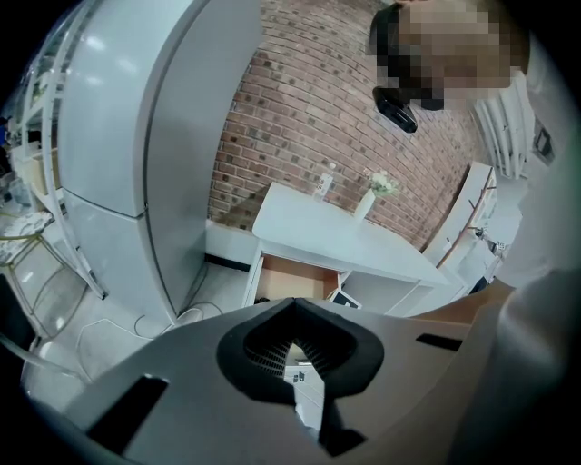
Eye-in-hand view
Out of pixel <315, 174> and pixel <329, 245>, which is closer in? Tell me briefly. From the camera's viewpoint, the closer of pixel <315, 174> and pixel <329, 245> is pixel <329, 245>.
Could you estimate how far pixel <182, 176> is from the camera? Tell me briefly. From the lens, pixel <182, 176> is about 39.1 centimeters away.
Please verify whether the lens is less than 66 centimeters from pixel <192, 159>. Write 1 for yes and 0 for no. 1
